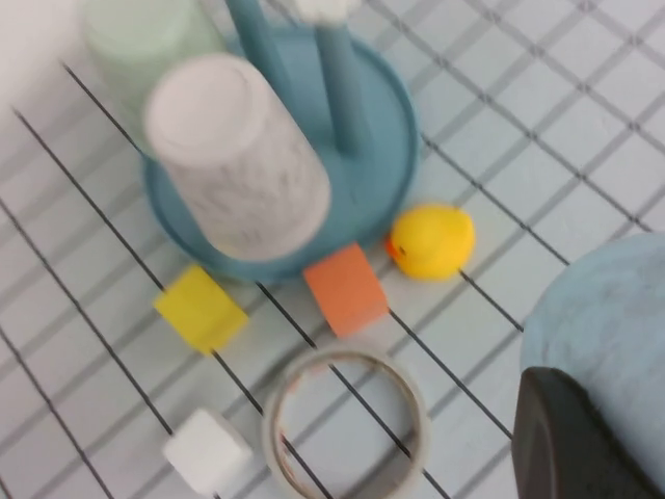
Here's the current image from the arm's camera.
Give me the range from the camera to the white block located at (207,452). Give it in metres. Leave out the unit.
0.353
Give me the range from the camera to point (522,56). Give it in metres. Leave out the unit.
0.451
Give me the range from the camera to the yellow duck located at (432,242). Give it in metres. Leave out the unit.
0.370
